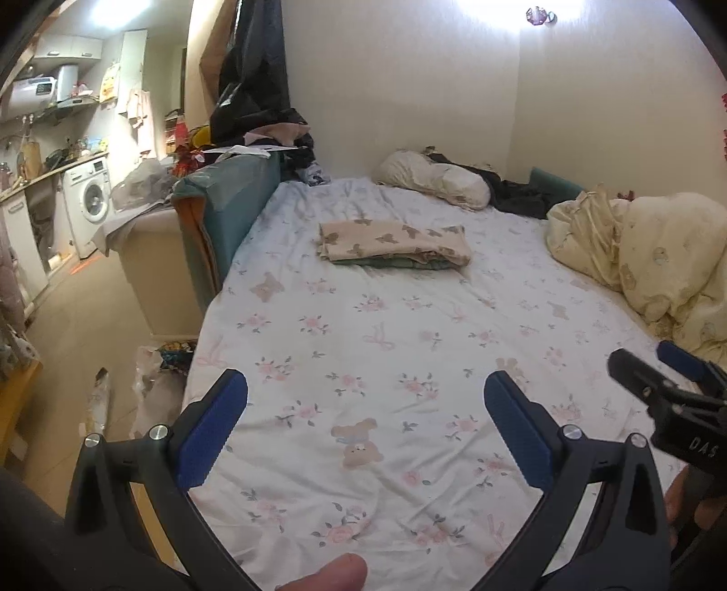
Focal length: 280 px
Of pixel (266, 200) and pixel (489, 98), the camera is farther from pixel (489, 98).
The estimated depth of pixel (578, 169) from the camera is one hundred seven centimetres.
For pixel (397, 423) versus pixel (245, 139), closer to the camera is pixel (397, 423).
Comparing pixel (280, 298) and pixel (431, 208), the smaller distance from the camera belongs to pixel (280, 298).
